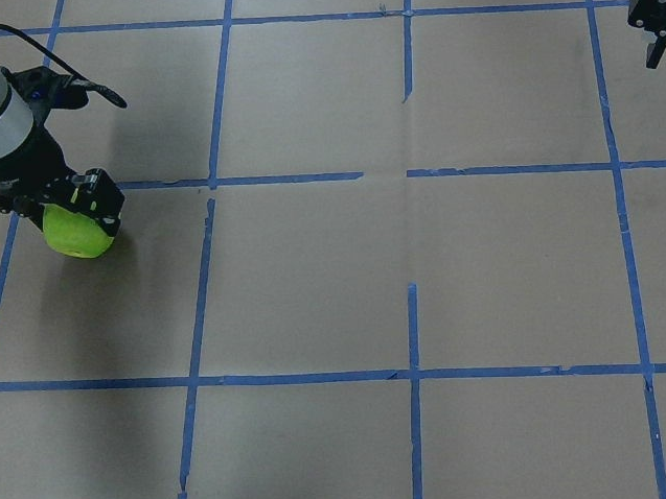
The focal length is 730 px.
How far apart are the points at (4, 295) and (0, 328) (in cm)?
3.8
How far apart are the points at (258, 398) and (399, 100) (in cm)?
39.7
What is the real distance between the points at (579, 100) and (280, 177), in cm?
38.2
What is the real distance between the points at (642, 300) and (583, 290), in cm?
6.4
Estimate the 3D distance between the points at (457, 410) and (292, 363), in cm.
18.5
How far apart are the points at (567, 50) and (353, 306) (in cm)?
42.8
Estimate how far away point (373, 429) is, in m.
0.766
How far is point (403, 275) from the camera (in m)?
0.831
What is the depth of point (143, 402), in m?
0.792
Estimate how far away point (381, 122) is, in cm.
91.5
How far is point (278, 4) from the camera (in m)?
0.996
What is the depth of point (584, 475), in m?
0.736
